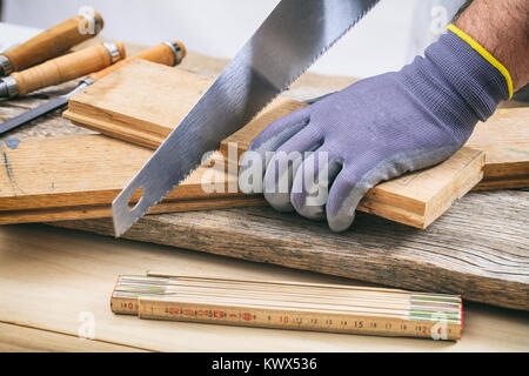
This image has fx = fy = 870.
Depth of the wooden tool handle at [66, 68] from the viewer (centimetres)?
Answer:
82.4 centimetres.
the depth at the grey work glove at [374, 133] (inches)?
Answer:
24.1 inches.
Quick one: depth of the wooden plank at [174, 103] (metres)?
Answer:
0.713 metres.
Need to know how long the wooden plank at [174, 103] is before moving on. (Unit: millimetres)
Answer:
315 millimetres.
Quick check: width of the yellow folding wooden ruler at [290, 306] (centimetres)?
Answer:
2.9 centimetres.
